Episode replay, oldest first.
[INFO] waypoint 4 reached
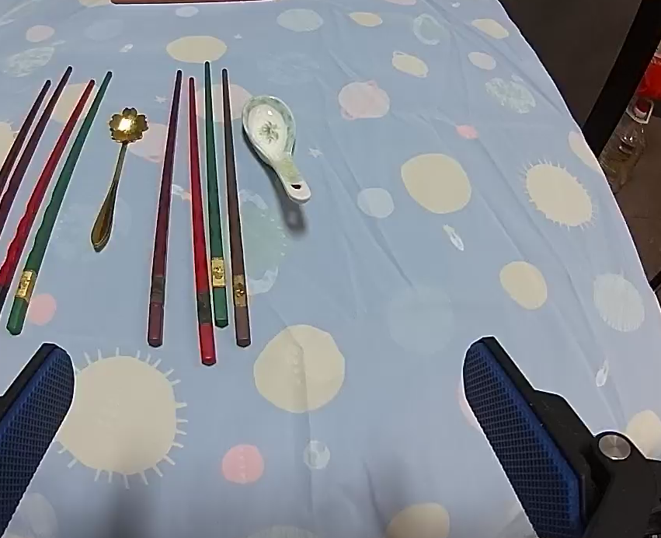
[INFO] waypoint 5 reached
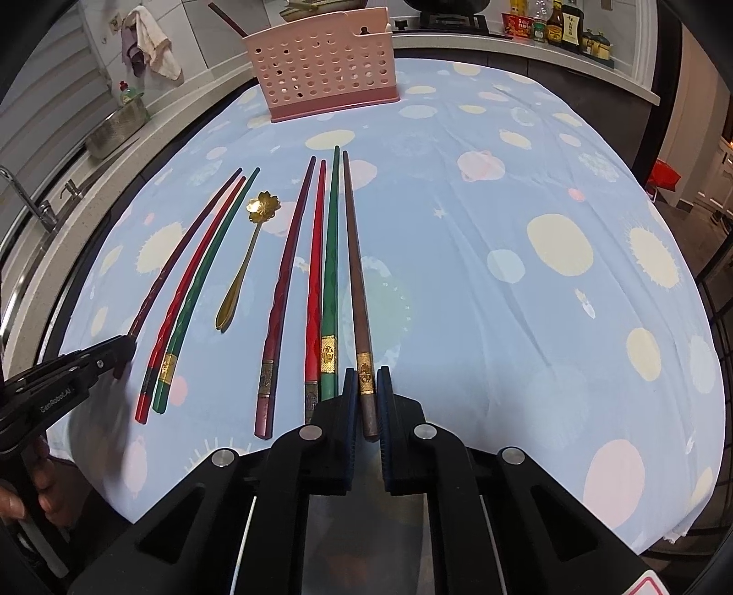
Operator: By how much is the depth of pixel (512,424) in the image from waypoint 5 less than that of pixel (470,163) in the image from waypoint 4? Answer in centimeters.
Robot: 23 cm.
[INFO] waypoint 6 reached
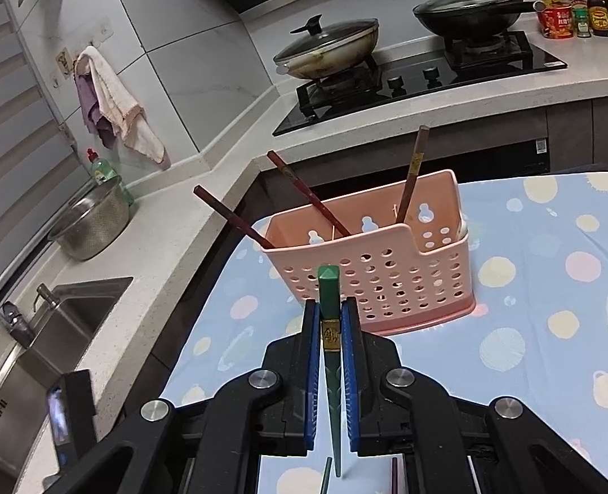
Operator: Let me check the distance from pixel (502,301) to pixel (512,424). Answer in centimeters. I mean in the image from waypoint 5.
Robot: Approximately 6 cm.
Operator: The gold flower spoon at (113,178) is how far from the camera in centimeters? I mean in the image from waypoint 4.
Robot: Approximately 29 cm.
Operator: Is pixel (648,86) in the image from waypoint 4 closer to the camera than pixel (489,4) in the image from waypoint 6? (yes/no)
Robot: No.
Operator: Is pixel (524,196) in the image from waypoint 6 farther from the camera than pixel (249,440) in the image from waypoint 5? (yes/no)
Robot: Yes.
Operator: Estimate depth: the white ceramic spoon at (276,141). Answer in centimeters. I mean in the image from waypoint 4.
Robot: Approximately 32 cm.
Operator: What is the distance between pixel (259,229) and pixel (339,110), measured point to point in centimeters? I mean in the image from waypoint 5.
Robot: Approximately 23 cm.
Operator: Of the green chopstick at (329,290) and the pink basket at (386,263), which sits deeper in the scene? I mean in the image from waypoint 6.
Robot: The pink basket.
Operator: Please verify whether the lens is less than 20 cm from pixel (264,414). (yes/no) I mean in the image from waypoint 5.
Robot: Yes.
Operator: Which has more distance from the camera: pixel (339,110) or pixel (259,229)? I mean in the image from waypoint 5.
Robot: Pixel (339,110).
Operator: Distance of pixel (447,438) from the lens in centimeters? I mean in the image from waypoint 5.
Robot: Approximately 7 cm.
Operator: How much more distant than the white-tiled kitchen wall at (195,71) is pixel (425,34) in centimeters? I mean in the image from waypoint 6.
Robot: Approximately 13 cm.
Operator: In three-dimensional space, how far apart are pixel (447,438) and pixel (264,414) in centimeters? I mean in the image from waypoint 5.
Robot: Approximately 9 cm.
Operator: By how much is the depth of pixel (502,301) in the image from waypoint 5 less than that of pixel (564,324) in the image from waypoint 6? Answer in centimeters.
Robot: 13 cm.
